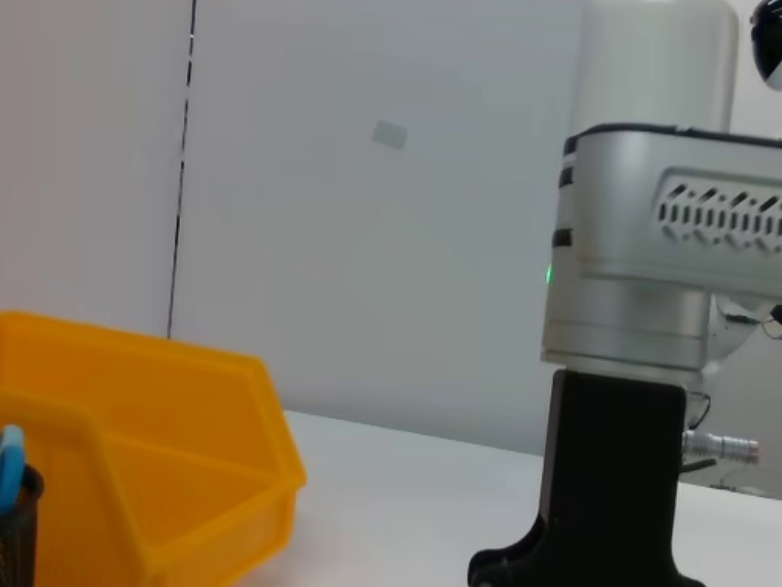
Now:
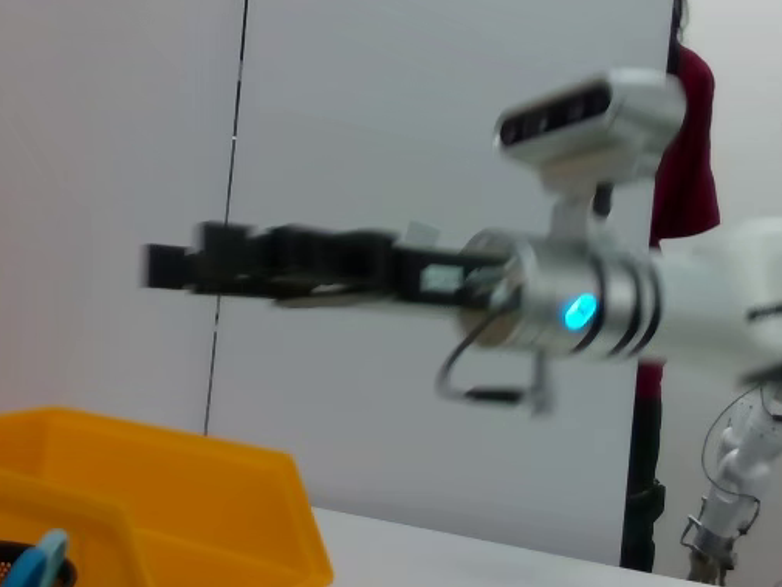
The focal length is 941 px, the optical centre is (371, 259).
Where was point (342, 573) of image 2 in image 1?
[314, 475]
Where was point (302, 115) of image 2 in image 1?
[264, 7]
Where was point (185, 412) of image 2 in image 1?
[146, 316]
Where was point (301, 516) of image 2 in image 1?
[272, 420]
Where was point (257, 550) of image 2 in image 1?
[228, 454]
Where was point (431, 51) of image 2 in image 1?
out of view
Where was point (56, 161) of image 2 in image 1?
[3, 53]
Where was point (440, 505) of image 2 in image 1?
[406, 406]
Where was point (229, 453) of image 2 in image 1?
[197, 357]
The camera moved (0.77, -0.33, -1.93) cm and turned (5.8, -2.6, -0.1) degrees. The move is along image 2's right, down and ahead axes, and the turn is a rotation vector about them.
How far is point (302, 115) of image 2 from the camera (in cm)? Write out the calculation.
In image 1: (264, 7)
Lens distortion: small
Corrected for the turn = (264, 7) rotated by (-5.8, 2.6, 0.1) degrees = (309, 107)
Shift in y = 107 - 115 = -8 px, too small to triangulate
Depth by eye ≈ 89.9 cm
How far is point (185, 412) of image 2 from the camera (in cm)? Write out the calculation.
In image 1: (146, 316)
Lens distortion: small
Corrected for the turn = (146, 316) rotated by (-5.8, 2.6, 0.1) degrees = (188, 411)
Shift in x = 188 - 185 = 3 px, too small to triangulate
Depth by eye ≈ 88.7 cm
